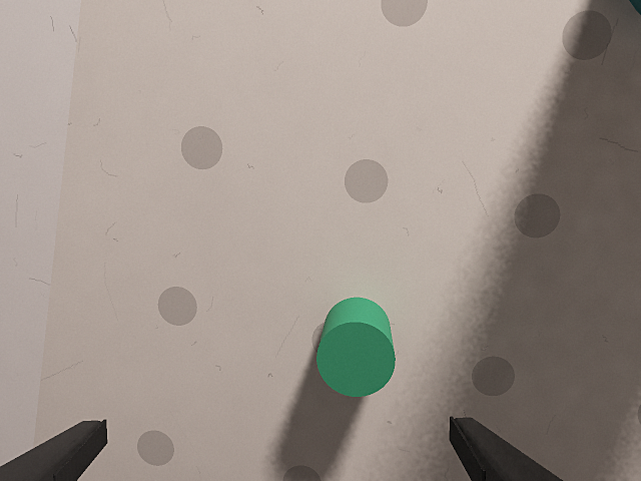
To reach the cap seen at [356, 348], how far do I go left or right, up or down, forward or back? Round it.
right 2 centimetres / up 2 centimetres / forward 0 centimetres
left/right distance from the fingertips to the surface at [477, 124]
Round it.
right 6 centimetres
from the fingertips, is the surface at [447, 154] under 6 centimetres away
nope
